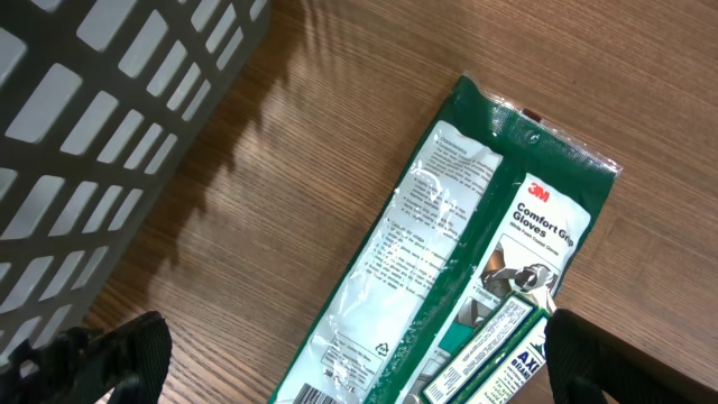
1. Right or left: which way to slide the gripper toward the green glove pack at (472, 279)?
Right
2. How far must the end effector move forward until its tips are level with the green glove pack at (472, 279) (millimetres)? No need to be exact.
119mm
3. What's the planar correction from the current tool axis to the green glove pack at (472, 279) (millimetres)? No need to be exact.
Right by 73mm, down by 76mm
